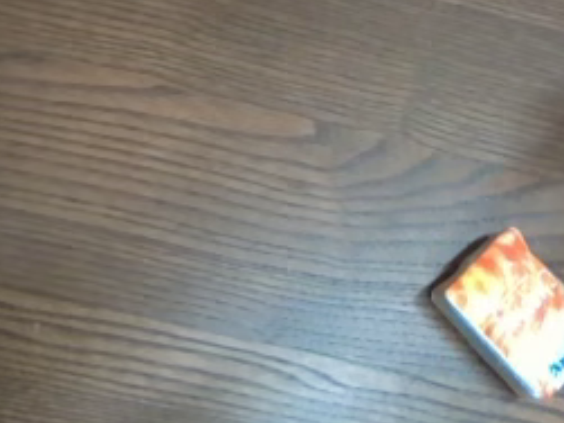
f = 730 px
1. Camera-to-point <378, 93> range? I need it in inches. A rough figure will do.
around 16 in
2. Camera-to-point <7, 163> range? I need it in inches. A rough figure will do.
around 15 in
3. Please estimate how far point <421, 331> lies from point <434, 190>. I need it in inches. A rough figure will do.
around 3 in
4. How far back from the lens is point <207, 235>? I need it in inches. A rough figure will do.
around 15 in
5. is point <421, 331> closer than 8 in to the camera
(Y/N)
N
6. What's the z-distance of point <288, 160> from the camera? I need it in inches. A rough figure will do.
around 16 in
